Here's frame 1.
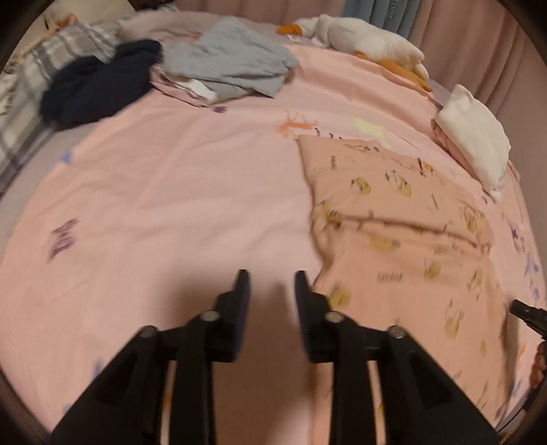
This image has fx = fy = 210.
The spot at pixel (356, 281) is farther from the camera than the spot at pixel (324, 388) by 4.9 centimetres.
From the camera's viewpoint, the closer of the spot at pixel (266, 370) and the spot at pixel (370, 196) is the spot at pixel (266, 370).
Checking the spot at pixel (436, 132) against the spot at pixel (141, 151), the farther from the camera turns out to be the spot at pixel (436, 132).
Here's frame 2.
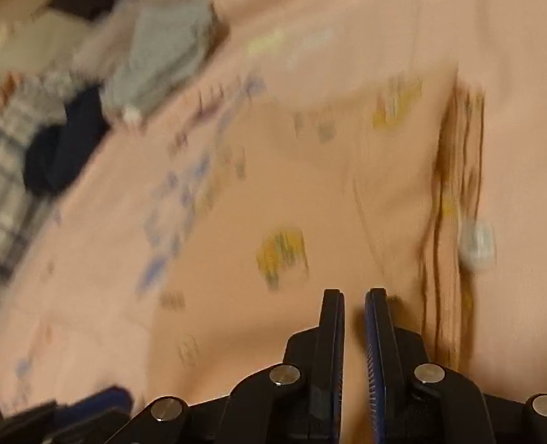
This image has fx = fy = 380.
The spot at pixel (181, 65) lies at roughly 62.8 centimetres from the camera.
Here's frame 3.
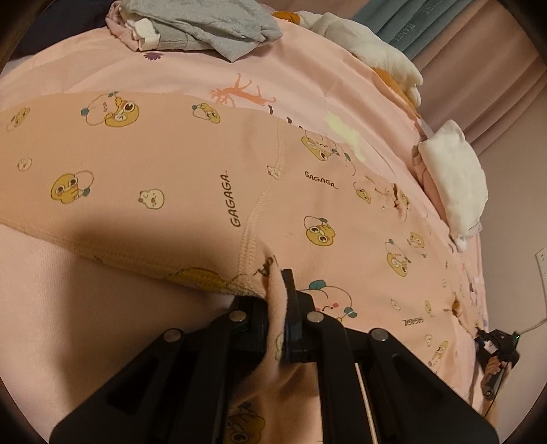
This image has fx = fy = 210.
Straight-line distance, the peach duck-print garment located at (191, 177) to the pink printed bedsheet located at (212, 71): 16.3 centimetres.
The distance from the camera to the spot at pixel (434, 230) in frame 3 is 29.8 centimetres.
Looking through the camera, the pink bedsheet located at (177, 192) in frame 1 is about 19.5 centimetres away.
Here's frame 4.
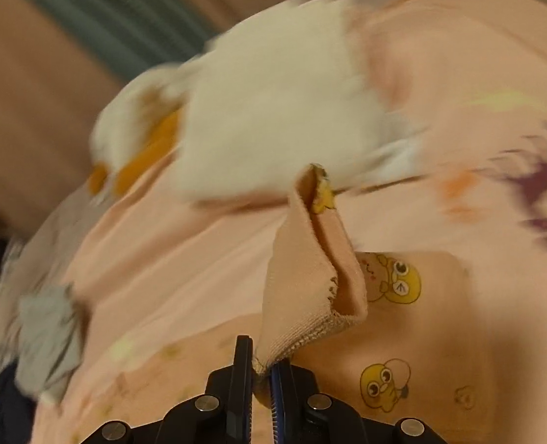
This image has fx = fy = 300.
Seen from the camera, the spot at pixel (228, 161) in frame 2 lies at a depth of 24.0 centimetres.
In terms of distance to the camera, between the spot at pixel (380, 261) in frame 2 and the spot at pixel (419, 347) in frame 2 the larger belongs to the spot at pixel (380, 261) in frame 2.
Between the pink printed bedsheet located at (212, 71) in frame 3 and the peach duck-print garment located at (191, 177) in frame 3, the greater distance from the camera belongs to the pink printed bedsheet.
